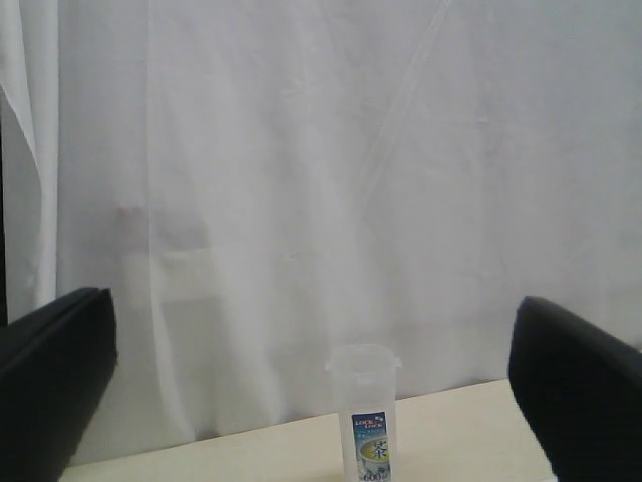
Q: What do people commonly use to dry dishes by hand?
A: A tea towel
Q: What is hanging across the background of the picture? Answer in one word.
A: Curtain
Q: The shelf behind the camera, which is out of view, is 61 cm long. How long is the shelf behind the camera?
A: The shelf is 61 cm long.
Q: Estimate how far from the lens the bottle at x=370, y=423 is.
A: From the lens, the bottle at x=370, y=423 is about 571 mm away.
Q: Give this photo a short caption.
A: Clear container before a pale curtain
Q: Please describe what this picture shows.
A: A clear plastic container with a printed label stands on a light tabletop in front of a whitish curtain, with dark gripper fingers at the left and right edges.
